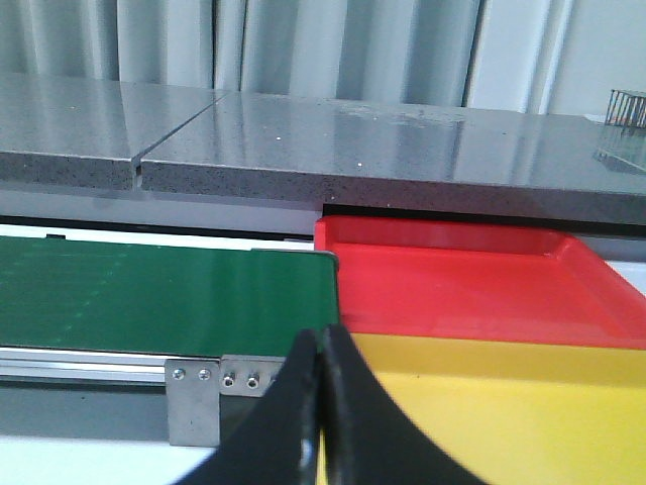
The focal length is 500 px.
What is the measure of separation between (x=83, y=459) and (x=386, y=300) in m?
0.30

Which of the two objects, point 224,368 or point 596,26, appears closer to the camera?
point 224,368

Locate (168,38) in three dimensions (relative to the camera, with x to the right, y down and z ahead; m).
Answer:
(-0.351, -0.443, 1.158)

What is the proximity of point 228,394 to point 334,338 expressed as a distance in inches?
8.90

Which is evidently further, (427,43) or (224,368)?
(427,43)

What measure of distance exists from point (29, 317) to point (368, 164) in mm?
425

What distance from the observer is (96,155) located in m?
0.59

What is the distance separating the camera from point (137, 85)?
1126 millimetres

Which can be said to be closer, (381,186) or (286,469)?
(286,469)

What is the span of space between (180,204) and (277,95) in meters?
0.59

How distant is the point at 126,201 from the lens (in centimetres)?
61.4

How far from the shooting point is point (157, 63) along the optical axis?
119.5cm

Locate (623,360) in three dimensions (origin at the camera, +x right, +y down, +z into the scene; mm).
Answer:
(244, 104, 403)

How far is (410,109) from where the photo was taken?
106.8 centimetres

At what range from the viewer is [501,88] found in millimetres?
1148

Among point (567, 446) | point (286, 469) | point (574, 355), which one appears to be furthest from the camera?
point (574, 355)

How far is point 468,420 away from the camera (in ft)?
1.19

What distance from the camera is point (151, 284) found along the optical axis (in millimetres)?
378

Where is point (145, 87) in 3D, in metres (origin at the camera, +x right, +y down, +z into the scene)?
(-0.384, -0.316, 1.103)

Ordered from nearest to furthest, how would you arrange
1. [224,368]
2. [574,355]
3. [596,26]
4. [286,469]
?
[286,469], [224,368], [574,355], [596,26]

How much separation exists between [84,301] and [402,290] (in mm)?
310

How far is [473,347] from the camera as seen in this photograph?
1.317 ft

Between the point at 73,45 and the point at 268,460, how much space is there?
135.4 cm
